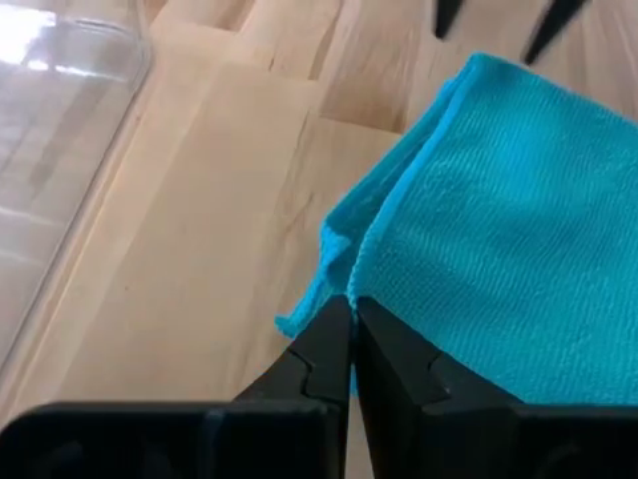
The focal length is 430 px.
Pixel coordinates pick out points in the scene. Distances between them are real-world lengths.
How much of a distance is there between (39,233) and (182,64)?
0.100 m

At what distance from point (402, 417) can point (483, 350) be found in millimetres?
88

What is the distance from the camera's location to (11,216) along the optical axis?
157mm

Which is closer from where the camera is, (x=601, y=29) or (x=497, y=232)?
(x=497, y=232)

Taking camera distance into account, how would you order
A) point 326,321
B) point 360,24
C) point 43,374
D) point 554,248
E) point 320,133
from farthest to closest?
point 360,24 > point 320,133 > point 554,248 > point 43,374 > point 326,321

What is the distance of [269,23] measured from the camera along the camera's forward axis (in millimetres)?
220

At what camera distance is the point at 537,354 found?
0.469 feet

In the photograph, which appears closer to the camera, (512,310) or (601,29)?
(512,310)

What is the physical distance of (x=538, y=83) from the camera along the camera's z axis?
19.5 cm

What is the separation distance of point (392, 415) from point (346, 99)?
0.158 metres

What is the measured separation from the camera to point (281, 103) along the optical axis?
0.194 m

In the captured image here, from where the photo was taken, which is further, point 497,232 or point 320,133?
point 320,133

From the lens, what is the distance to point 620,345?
0.146m

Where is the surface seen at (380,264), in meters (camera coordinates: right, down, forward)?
(0.022, 0.009, 0.152)

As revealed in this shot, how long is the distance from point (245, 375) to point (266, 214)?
0.060 metres

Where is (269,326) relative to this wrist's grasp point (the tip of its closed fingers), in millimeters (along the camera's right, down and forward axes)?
(-27, 9, 34)

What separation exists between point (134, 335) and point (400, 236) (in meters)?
0.097

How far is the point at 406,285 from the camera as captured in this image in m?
0.150

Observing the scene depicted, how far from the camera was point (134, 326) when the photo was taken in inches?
5.53

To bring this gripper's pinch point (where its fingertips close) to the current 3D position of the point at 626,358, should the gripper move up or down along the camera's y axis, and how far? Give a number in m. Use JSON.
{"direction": "down", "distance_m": 0.020}

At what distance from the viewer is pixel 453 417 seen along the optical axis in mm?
49

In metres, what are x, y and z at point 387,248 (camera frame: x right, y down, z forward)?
(0.025, 0.003, 0.155)

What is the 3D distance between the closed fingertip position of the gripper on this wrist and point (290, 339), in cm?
4.0

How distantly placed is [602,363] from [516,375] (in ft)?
0.104

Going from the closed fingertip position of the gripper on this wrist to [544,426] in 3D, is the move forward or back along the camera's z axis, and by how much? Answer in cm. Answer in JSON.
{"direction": "back", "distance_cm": 7.5}

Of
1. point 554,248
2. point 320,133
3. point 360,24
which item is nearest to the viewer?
point 554,248

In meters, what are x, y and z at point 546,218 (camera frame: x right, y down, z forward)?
(0.088, -0.008, 0.166)
